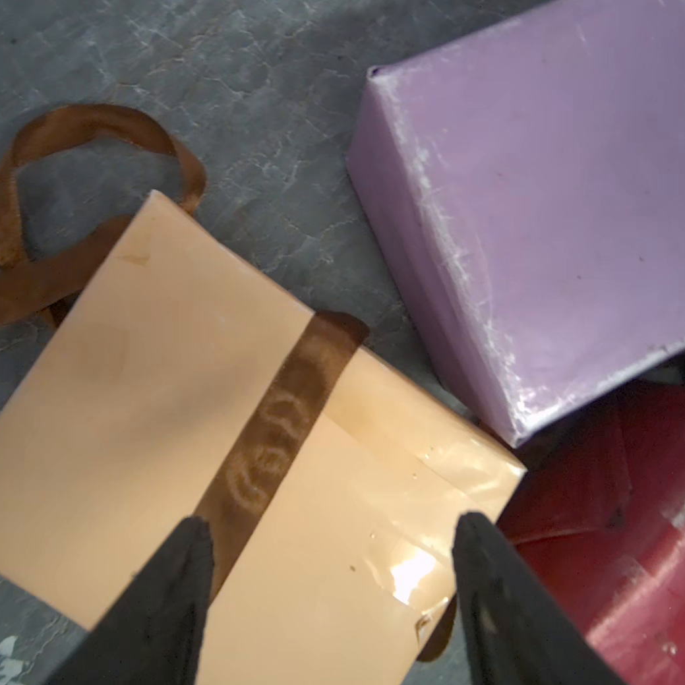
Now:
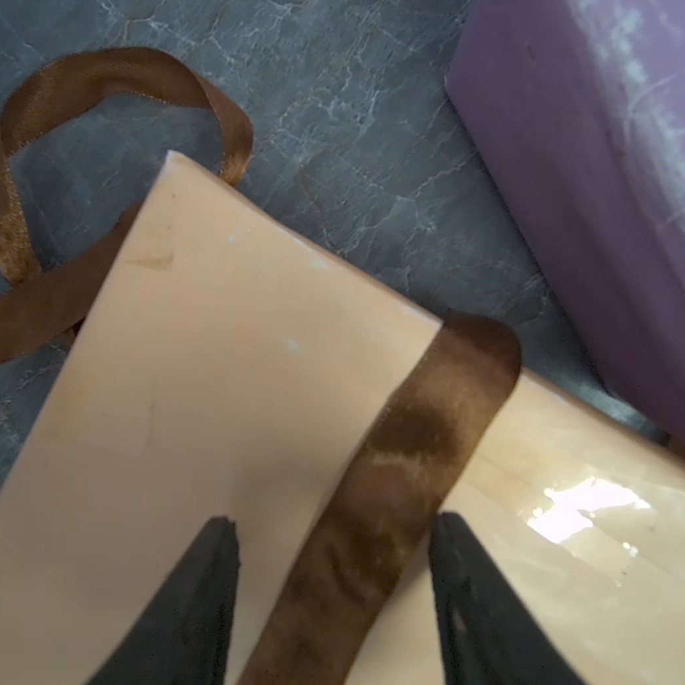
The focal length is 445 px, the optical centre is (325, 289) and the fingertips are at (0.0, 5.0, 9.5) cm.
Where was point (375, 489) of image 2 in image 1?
[269, 413]
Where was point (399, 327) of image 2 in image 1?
[290, 314]
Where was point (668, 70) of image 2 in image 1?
[441, 183]
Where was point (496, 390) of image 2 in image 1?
[345, 351]
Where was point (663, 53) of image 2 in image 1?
[439, 174]
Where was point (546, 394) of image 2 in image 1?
[374, 361]
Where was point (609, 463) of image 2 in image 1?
[409, 408]
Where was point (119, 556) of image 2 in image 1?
[89, 456]
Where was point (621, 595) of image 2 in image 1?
[412, 489]
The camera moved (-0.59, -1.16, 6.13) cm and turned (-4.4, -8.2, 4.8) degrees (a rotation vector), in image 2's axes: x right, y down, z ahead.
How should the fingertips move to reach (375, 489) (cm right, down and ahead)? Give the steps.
In image 1: (269, 413)
Lens distortion: small
Corrected for the turn = (269, 413) rotated by (4.4, 8.2, -4.8) degrees = (342, 378)
Parallax in y = 378 − 489 = -111 px
Pixels from centre = 378 − 289 = 89 px
Depth = (focal length × move down − pixels from centre × move ahead) / parallax = (445 × (-1.16) − 89 × 6.13) / (-111) = (-516.2 − 545.57) / (-111) = -1061.77 / (-111) = 9.6 cm
Right of the camera ≈ 1.1 cm
Down from the camera ≈ 4.0 cm
From the fingertips = (right, down, depth) − fingertips = (1.1, 4.0, 9.6) − (0.0, 5.0, 9.5) = (1.1, -1.0, 0.1) cm
Would closing now pinch that exact spot? yes
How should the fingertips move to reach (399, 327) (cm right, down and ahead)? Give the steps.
In image 1: (290, 314)
Lens distortion: small
Corrected for the turn = (290, 314) rotated by (4.4, 8.2, -4.8) degrees = (355, 280)
Parallax in y = 280 − 327 = -47 px
Pixels from centre = 280 − 289 = -9 px
Depth = (focal length × move down − pixels from centre × move ahead) / parallax = (445 × (-1.16) − (-9) × 6.13) / (-47) = (-516.2 − (-55.17)) / (-47) = -461.03 / (-47) = 9.8 cm
Right of the camera = (x − centre x) × depth / focal length = (399 − 325) × 9.8 / 445 = 1.6 cm
Down from the camera = (y − centre y) × depth / focal length = (327 − 289) × 9.8 / 445 = 0.8 cm
From the fingertips = (right, down, depth) − fingertips = (1.6, 0.8, 9.8) − (0.0, 5.0, 9.5) = (1.6, -4.2, 0.3) cm
Would closing now pinch that exact spot? no
